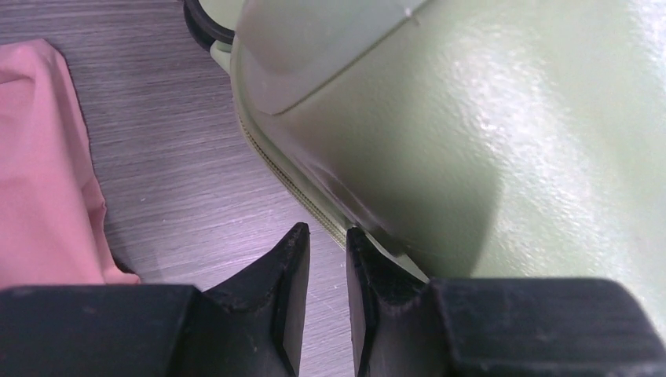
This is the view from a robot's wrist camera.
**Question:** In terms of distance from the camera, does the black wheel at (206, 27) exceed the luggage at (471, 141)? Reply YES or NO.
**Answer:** YES

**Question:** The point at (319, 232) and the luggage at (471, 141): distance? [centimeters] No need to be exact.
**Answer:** 24

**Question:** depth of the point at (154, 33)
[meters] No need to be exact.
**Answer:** 0.23

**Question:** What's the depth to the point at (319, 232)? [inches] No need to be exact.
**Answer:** 12

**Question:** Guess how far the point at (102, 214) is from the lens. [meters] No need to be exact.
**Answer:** 0.24

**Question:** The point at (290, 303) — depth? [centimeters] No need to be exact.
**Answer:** 8

